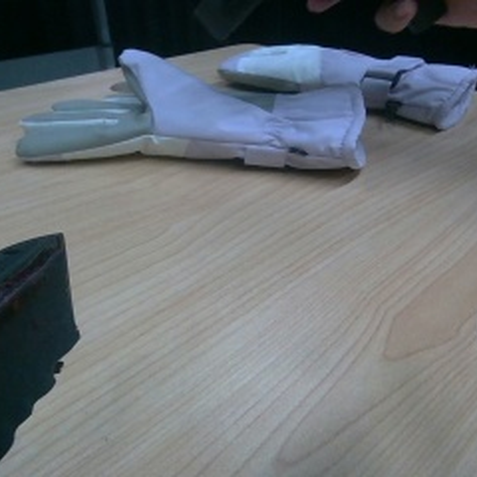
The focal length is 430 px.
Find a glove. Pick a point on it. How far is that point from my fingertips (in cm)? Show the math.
Where the fingertips would meet: at (275, 263), depth ≈ 11.2 cm
Glove: at (422, 92), depth ≈ 34.7 cm
Ahead = object depth - fingertip depth = 34.7 - 11.2 = 23.5 cm
Right of the fingertips ≈ 14.2 cm
Down from the fingertips ≈ -12.5 cm
Distance = sqrt(ahead^2 + right^2 + down^2) = sqrt(23.5^2 + 14.2^2 + (-12.5)^2) = 30.2 cm
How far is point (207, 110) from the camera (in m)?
0.291
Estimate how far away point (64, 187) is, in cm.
27.7
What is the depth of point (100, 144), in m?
0.299
